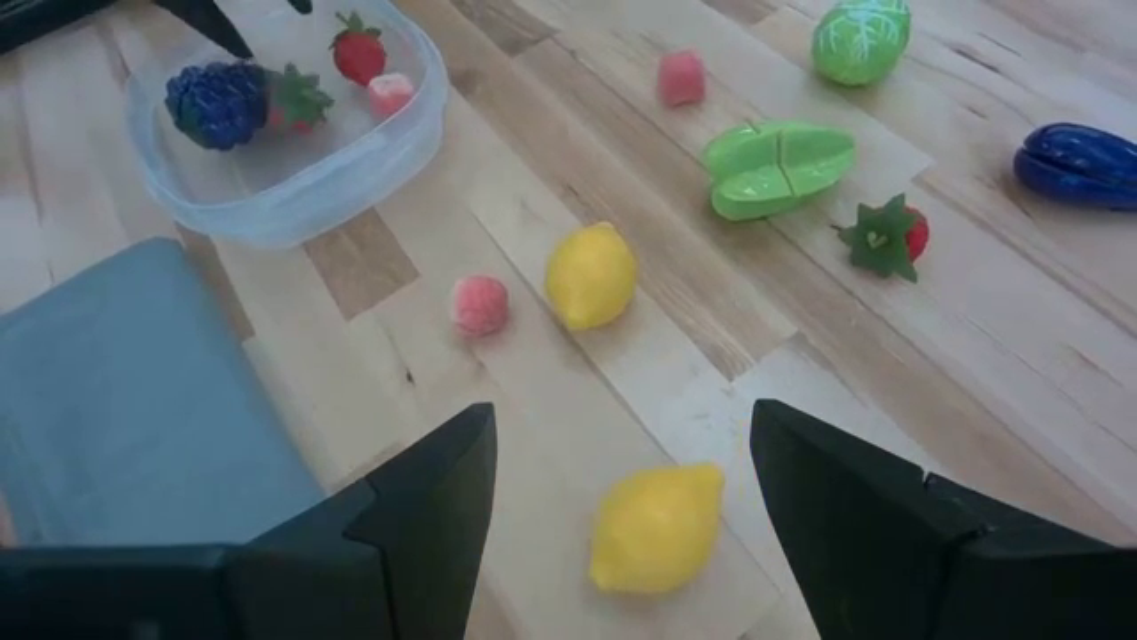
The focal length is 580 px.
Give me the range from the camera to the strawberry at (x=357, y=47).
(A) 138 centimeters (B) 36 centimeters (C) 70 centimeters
B
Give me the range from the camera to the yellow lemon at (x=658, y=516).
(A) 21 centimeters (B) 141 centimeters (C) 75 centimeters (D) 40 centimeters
A
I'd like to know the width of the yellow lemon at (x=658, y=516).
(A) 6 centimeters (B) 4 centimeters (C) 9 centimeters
B
